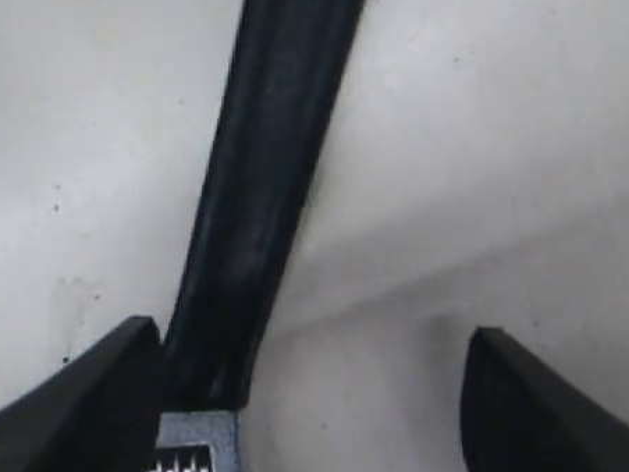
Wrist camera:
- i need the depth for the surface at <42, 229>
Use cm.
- 14.6 cm
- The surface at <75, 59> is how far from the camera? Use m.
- 0.142 m
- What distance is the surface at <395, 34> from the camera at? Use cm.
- 14.0 cm
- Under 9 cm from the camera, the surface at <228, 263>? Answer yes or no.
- no
